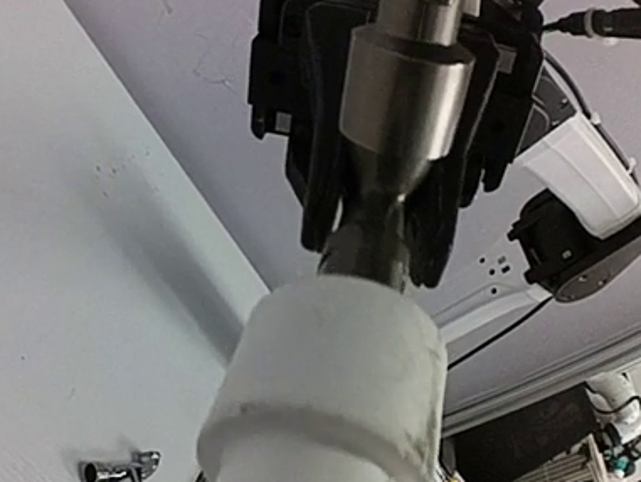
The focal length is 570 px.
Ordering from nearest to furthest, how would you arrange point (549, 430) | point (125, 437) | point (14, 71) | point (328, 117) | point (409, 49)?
point (409, 49), point (328, 117), point (125, 437), point (14, 71), point (549, 430)

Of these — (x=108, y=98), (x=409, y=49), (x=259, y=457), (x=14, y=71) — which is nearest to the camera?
(x=259, y=457)

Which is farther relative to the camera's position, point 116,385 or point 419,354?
point 116,385

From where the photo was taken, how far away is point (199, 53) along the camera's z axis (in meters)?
0.72

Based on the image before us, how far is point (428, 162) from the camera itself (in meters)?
0.13

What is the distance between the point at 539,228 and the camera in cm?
48.2

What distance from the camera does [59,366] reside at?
43.6 centimetres

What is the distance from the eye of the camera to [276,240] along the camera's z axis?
0.80 metres

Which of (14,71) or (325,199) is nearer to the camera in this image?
(325,199)

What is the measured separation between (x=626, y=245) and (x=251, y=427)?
428 millimetres

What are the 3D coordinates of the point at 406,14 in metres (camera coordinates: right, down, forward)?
(0.019, -0.049, 0.117)

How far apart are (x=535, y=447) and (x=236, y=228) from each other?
134.2 centimetres

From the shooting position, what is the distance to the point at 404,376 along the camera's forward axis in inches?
3.23

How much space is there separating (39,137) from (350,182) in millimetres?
506

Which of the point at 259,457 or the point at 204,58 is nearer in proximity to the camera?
the point at 259,457

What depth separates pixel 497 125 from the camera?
197mm

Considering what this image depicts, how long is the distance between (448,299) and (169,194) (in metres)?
0.36

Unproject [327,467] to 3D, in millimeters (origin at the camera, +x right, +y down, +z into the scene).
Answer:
(1, 29, 70)

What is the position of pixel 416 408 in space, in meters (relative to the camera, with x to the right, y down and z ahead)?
(0.014, 0.024, 0.080)

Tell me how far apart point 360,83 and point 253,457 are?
85 millimetres

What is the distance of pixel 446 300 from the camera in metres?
0.55

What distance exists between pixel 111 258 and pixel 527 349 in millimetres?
581

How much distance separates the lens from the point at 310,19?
16.6 cm
